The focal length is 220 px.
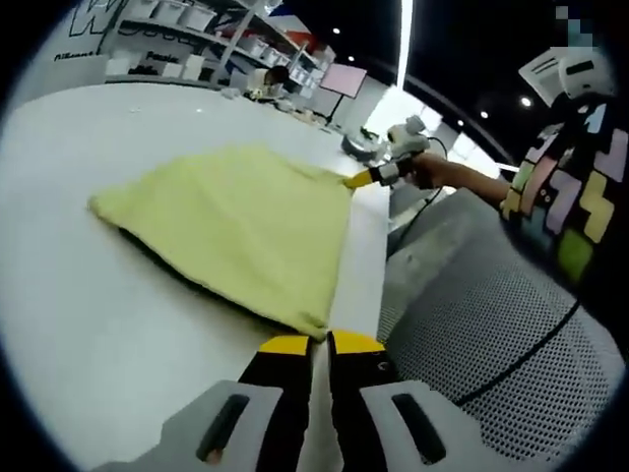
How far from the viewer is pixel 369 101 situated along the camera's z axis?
4.907 m

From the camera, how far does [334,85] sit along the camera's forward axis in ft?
6.504

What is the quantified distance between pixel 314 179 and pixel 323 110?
492.5 cm

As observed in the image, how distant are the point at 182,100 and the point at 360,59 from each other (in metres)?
5.864

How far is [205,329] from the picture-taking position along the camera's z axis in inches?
4.22

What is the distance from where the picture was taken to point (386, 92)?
15.441 ft

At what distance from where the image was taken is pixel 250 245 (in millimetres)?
165

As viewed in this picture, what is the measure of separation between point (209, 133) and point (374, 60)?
18.937 feet

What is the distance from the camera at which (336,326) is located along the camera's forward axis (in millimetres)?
158

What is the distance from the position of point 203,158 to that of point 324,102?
5114mm

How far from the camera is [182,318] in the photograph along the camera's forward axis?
10.4 centimetres

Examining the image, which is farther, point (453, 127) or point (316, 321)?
point (453, 127)

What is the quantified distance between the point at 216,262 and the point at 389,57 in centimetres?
572.0

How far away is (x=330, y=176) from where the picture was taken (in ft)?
1.280

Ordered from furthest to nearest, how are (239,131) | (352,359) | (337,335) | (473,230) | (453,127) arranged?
(453,127)
(239,131)
(473,230)
(337,335)
(352,359)

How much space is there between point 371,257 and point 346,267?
2.36 inches

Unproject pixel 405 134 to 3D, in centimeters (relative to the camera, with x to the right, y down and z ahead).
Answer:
(17.1, -19.1, 34.9)

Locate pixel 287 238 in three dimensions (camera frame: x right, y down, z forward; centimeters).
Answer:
(-2.6, 0.2, 20.0)

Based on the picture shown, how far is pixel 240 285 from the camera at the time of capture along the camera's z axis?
0.432ft

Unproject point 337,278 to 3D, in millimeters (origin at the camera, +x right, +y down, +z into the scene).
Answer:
(22, 41, 205)

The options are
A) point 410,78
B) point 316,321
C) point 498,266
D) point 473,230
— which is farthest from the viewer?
point 410,78

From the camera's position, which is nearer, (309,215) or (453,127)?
(309,215)

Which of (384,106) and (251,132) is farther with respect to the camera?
(384,106)
